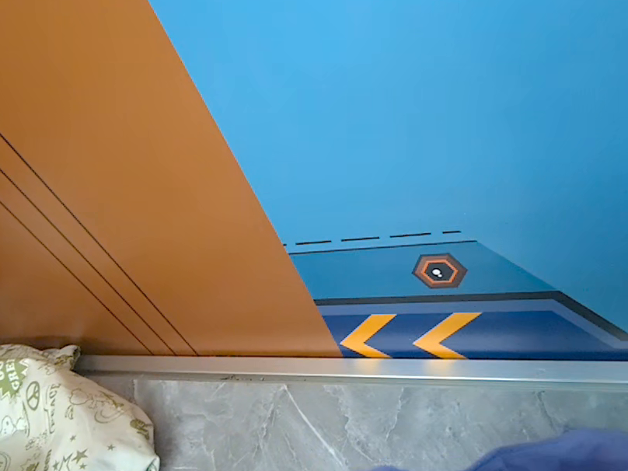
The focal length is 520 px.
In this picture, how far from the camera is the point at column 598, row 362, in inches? ~18.0 inches
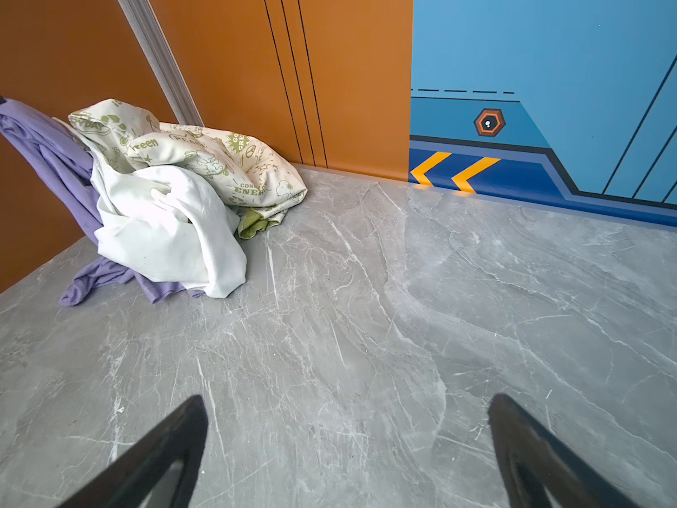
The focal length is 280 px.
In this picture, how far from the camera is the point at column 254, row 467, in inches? ~11.2 inches
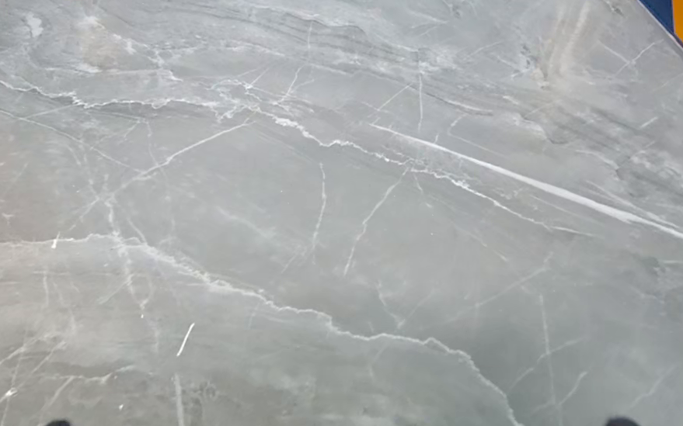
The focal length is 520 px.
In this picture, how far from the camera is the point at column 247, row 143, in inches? ~9.9 inches
